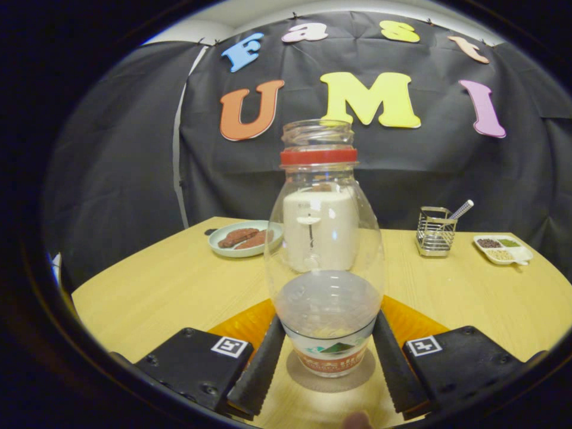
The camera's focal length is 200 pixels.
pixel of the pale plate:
[225, 252]
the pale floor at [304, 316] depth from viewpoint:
No pale floor in this image
